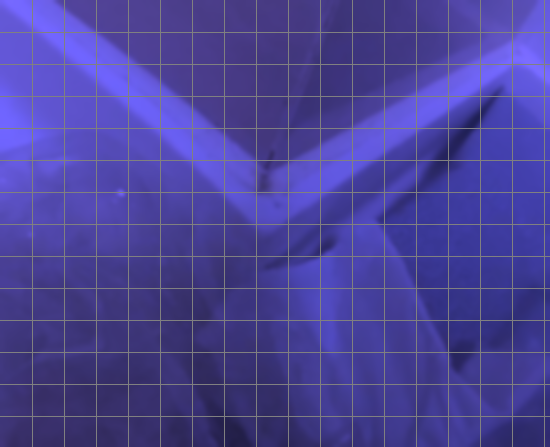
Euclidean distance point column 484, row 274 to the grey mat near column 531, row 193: 6 centimeters
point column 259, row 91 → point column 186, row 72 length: 3 centimeters
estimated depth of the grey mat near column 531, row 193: 27 centimeters
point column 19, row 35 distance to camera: 21 centimeters
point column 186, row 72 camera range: 17 centimeters
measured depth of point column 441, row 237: 24 centimeters
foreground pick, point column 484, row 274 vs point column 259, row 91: point column 259, row 91
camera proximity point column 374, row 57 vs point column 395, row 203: point column 374, row 57
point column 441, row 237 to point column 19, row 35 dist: 19 centimeters
